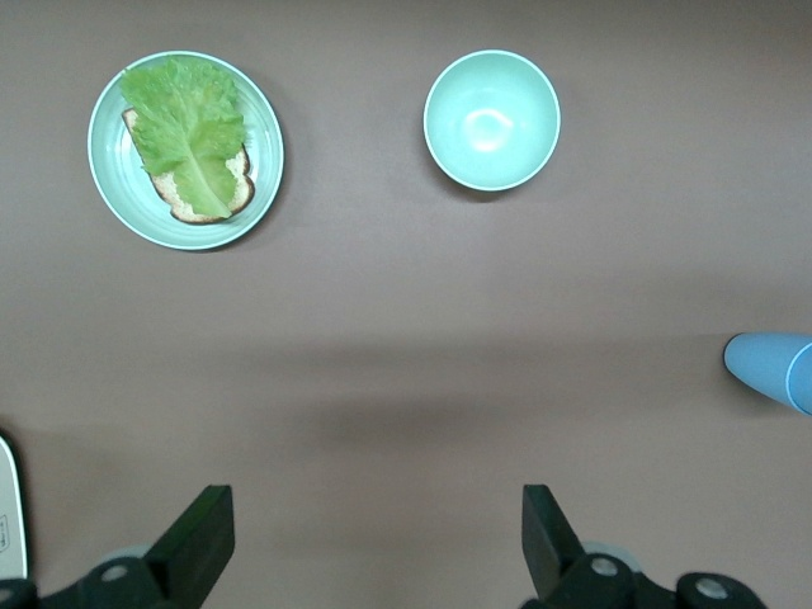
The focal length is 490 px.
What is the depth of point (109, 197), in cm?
51.3
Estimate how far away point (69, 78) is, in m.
0.52
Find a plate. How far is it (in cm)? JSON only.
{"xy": [128, 193], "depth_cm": 52.2}
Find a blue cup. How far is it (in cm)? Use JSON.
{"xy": [770, 362], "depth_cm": 48.9}
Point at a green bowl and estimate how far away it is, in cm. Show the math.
Location: (491, 117)
Endpoints: (442, 169), (540, 71)
Apparent size = √((540 − 442)² + (169 − 71)²) = 139 px
True size ≈ 13.5 cm
Distance from the camera = focal length × true size ÷ apparent size = 490 × 13.5 ÷ 139 = 47.6 cm
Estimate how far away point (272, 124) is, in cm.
51.3
